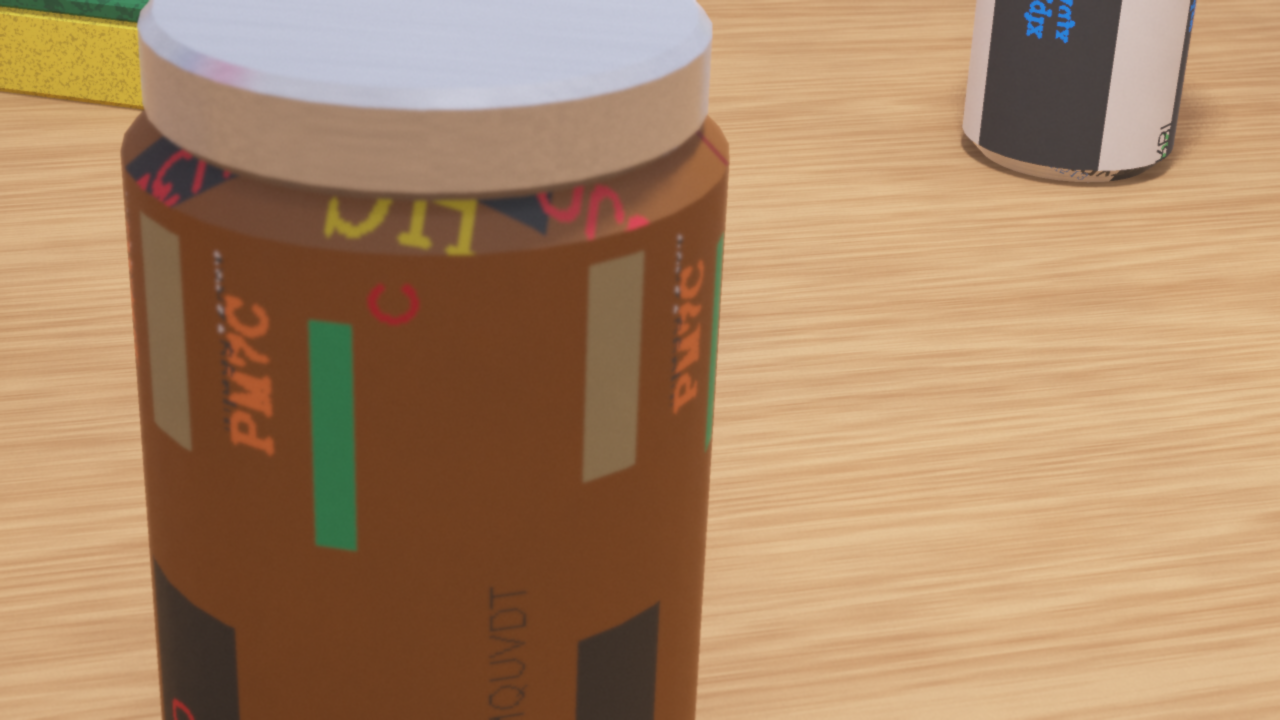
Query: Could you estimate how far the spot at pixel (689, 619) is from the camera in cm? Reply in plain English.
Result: The spot at pixel (689, 619) sits about 31.7cm away.
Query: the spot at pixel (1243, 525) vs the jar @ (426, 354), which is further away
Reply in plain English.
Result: The spot at pixel (1243, 525) is further away.
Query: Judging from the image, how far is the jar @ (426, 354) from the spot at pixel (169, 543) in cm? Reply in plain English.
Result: About 5.9cm apart.
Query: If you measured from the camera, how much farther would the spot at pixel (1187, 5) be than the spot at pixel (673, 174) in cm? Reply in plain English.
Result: That's about 34.2cm.
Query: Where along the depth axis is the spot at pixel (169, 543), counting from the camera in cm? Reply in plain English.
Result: I'd estimate 29.9cm.
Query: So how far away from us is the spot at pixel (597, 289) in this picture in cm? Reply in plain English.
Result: That's 27.0cm.
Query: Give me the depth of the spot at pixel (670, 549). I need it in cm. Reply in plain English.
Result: I'd estimate 30.2cm.
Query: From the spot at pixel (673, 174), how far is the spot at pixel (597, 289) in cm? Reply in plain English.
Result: Close to 2.1cm.
